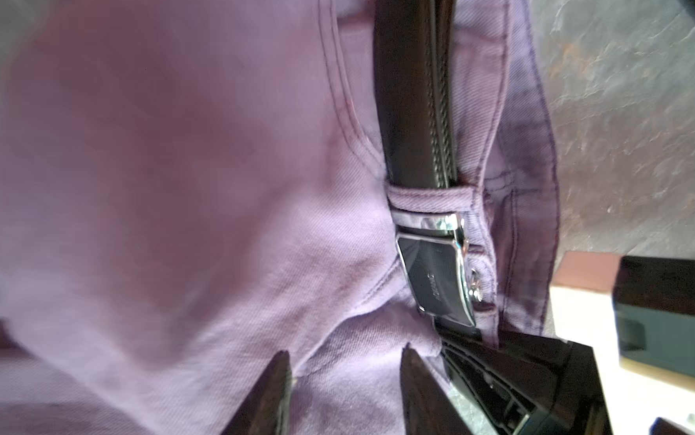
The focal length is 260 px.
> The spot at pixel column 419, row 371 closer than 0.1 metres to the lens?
Yes.
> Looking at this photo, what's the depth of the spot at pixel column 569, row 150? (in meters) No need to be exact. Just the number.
0.24
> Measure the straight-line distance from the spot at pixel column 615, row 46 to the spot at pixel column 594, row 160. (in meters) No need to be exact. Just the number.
0.09
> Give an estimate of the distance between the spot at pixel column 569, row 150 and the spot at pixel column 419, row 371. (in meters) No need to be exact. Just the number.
0.26
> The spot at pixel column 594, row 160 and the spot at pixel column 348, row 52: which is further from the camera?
spot at pixel column 594, row 160
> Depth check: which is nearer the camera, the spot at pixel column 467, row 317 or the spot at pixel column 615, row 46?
spot at pixel column 467, row 317
